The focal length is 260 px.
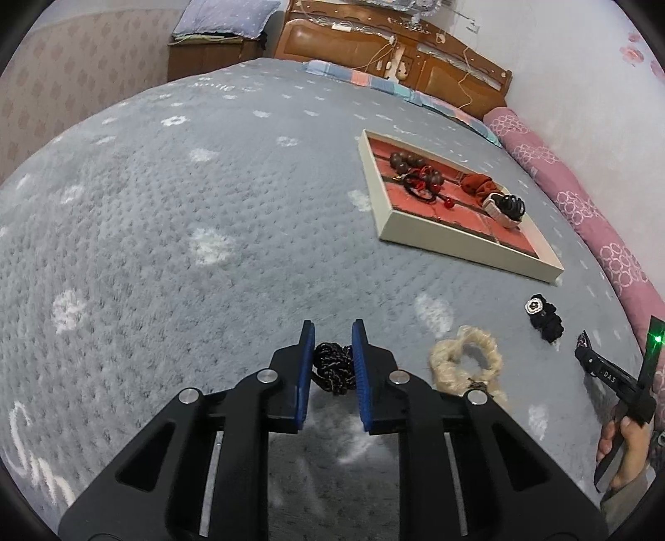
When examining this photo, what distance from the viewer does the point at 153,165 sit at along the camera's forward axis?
0.223 m

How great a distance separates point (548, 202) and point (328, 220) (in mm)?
1021

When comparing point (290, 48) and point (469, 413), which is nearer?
point (469, 413)

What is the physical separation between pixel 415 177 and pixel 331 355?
308 millimetres

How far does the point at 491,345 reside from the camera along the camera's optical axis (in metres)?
0.158

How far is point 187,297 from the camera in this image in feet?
0.479

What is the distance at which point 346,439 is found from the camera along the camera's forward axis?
0.120 metres

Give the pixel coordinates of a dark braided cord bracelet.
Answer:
(332, 368)

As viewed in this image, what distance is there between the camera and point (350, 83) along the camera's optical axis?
1.114 metres

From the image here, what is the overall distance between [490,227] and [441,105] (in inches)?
53.02

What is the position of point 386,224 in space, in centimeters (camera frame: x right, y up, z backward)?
(4.9, 3.8, -23.0)

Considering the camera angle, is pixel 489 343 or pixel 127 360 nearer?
pixel 127 360

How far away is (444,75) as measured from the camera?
133.7cm

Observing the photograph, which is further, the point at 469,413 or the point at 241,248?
the point at 241,248

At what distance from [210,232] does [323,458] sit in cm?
17.8

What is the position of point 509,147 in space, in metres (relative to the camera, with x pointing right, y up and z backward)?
(1.092, 0.725, -1.189)

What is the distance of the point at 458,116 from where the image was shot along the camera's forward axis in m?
1.239

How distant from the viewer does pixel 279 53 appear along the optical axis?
1.291 meters
